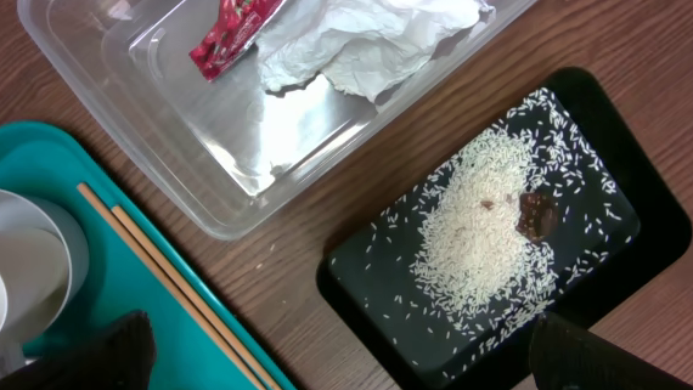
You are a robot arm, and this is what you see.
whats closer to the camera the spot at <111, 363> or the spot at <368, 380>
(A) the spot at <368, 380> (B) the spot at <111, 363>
(B) the spot at <111, 363>
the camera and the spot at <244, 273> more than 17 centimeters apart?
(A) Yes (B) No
(A) Yes
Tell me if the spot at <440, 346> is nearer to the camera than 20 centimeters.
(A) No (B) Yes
(A) No
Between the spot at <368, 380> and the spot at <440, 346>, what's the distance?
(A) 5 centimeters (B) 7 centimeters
(B) 7 centimeters
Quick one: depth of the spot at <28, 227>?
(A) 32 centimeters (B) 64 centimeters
(A) 32 centimeters
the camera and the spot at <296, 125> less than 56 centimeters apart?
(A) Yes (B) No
(A) Yes
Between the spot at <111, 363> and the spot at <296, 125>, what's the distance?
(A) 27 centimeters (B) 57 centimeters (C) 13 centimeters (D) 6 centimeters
(A) 27 centimeters
